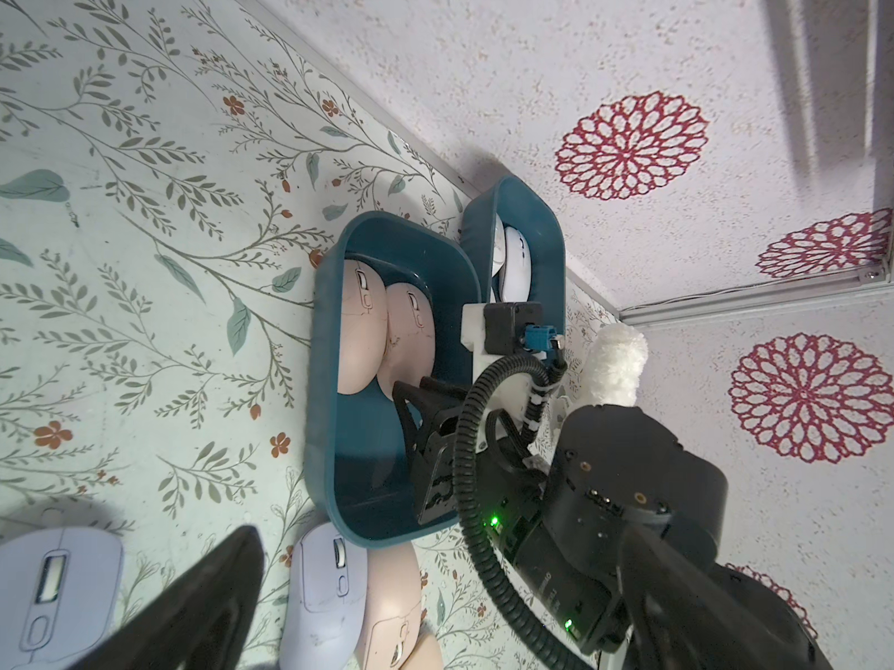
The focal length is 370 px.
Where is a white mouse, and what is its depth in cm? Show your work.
Location: (329, 564)
Edge pixels: (289, 594), (365, 603)
Apparent size = √((365 - 289)² + (603 - 594)²) = 77 px
Physical size ≈ 5.7 cm
Distance = focal length × physical size / apparent size = 370 × 5.7 / 77 = 27.4 cm
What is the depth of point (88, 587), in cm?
19.3
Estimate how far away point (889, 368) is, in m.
0.582
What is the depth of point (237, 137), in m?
0.302
